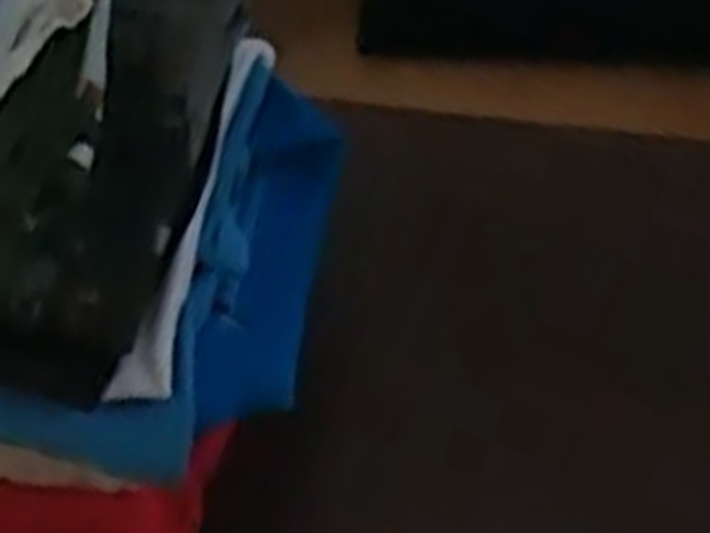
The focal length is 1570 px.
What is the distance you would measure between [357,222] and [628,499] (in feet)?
0.687

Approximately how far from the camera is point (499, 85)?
4.565 ft

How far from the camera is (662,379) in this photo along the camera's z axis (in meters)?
0.869

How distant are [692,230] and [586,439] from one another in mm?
128

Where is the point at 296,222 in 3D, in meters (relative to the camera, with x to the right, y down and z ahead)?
(-0.027, -0.020, 0.711)

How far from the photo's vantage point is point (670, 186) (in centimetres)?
84.9

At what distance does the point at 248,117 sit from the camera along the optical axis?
0.724 meters

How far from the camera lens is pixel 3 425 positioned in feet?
2.039

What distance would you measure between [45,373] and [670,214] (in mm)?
385

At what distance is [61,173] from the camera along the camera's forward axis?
0.589m

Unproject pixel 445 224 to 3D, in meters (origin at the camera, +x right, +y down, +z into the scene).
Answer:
(0.049, -0.023, 0.859)

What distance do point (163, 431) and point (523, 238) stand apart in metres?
0.306

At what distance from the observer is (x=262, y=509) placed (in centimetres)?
88.8

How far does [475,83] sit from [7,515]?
2.647 ft

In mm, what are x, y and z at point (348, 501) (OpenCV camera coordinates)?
(-4, 130, 887)

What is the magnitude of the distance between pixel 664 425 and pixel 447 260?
0.144 m

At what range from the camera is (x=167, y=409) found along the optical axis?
2.030ft

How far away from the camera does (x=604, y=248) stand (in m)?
0.863
